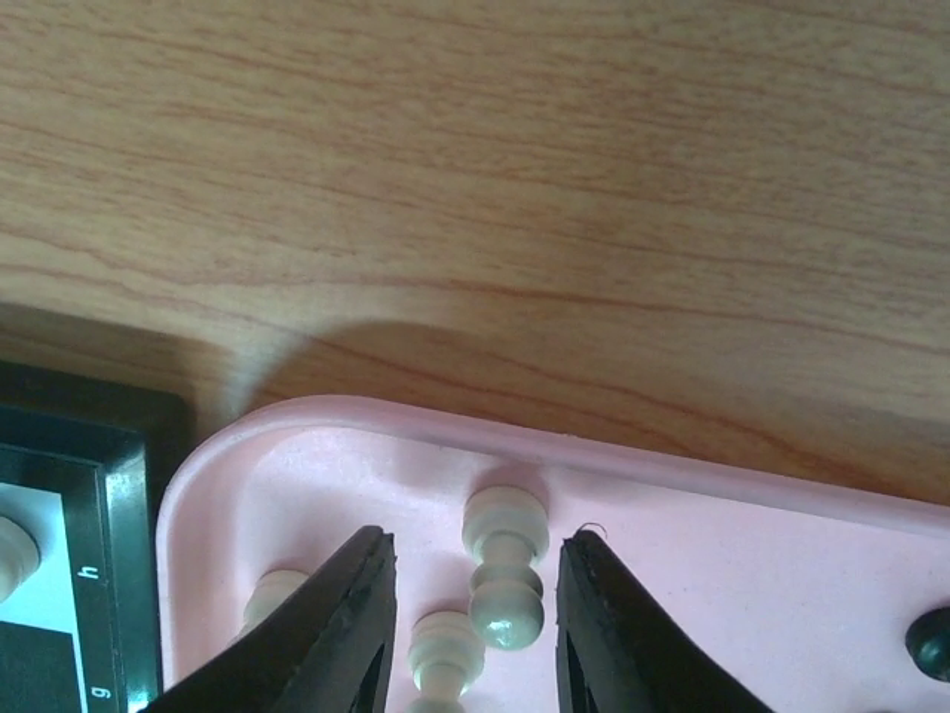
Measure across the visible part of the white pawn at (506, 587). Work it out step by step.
Physical size ≈ 2.7 cm
Edges: (506, 487), (506, 648)
Size in pixels = 648 - 487 = 161 px
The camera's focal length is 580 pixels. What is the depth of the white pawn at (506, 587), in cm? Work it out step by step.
Distance from the camera = focal length * physical size / size in pixels = 580 * 2.7 / 161 = 9.7 cm
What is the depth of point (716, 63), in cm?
8.0
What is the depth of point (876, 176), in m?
0.084
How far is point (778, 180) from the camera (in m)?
0.085
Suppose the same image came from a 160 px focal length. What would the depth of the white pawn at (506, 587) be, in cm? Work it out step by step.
Distance from the camera = focal length * physical size / size in pixels = 160 * 2.7 / 161 = 2.7 cm
